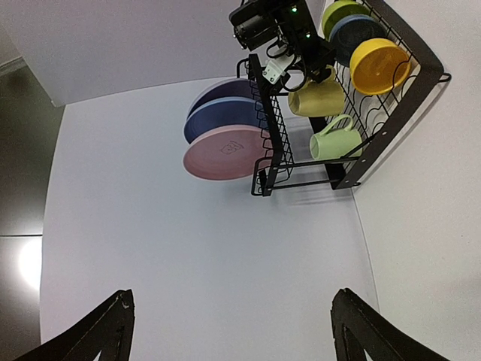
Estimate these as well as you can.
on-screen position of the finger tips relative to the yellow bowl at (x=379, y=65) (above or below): below
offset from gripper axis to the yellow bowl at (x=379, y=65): right by 24 centimeters, then up by 10 centimeters
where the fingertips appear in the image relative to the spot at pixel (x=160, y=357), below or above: above
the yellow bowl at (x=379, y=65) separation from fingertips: 42 centimeters
